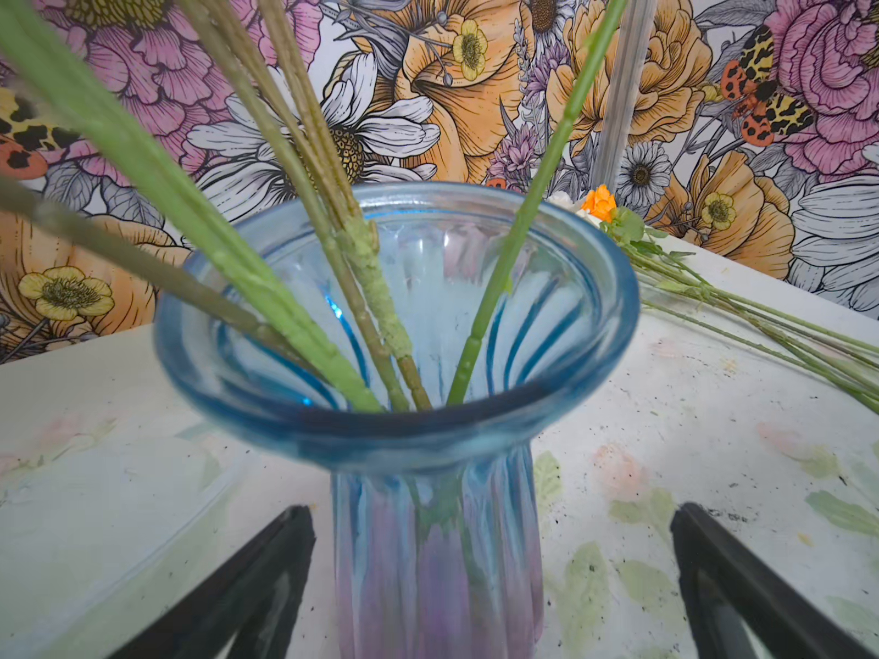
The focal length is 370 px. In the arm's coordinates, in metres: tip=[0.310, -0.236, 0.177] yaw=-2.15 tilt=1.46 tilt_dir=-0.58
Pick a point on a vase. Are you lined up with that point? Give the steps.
Vase: pixel (443, 461)
Spot straight below the gripper: below the picture
Offset right in the picture ≈ -0.009 m
Offset up in the picture ≈ -0.017 m, after correcting for the viewing angle (in raw pixels, the point is above the landing spot)
Picture right, in the arm's axes = (cos(yaw), sin(yaw)) = (cos(-2.15), sin(-2.15)) = (-0.547, -0.837)
Picture up, in the arm's axes = (-sin(yaw), cos(yaw)) = (0.837, -0.547)
Move = offset right · picture right + offset up · picture up = -0.009 · (-0.547, -0.837) + (-0.017) · (0.837, -0.547) = (-0.009, 0.017) m
New position = tip + move = (0.310, -0.236) + (-0.009, 0.017) = (0.301, -0.219) m
Distance to move = √((-0.009)² + 0.017²) = 0.019 m
Lined up (within 0.02 m)? 0.019 < 0.02, so yes
